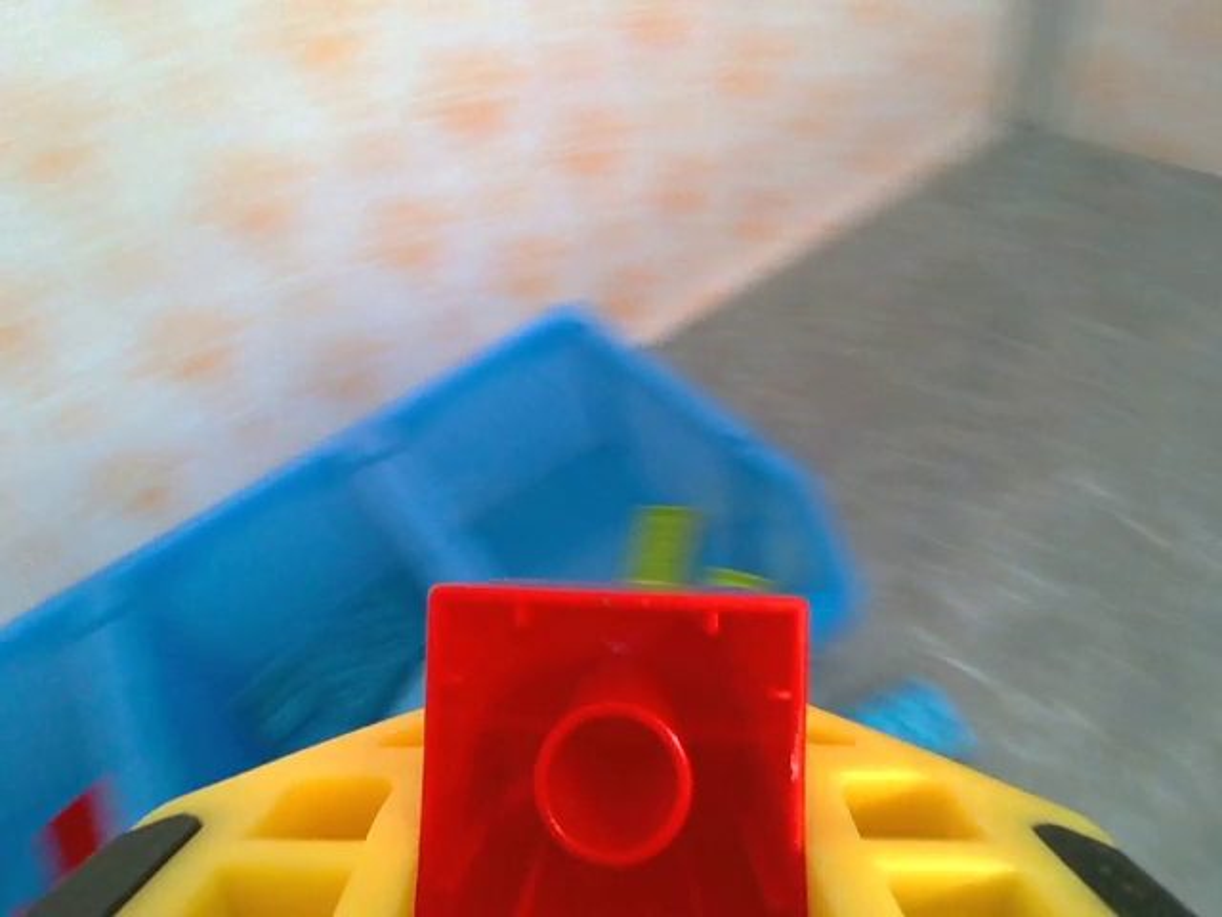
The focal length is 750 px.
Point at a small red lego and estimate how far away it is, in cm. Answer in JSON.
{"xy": [617, 734], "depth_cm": 5.6}
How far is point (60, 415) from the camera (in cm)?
41.6
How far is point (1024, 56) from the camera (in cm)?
71.8
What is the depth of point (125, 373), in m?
0.423
